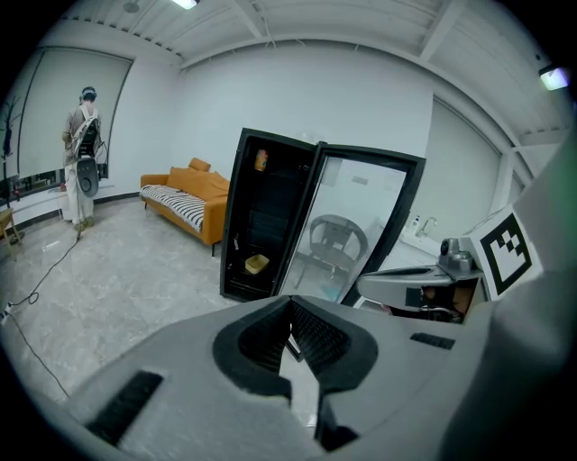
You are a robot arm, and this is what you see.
Q1. Find how much deeper the spot at x=279, y=124 is than the spot at x=352, y=238 in this image. Give it in mm.
A1. roughly 822 millimeters

Q2. I need to know if the spot at x=327, y=136 is closer than 2000 millimeters to the camera.
A2. yes

Q3. I'm trying to figure out if the spot at x=334, y=282 or the spot at x=207, y=142 is closer to the camera. Which?
A3. the spot at x=334, y=282

Q4. From where the camera sits, does the spot at x=407, y=181 lie nearer than the spot at x=315, y=290?
A4. yes

Q5. How far from the spot at x=334, y=282 is the spot at x=407, y=181 in mm?
A5. roughly 402 millimeters

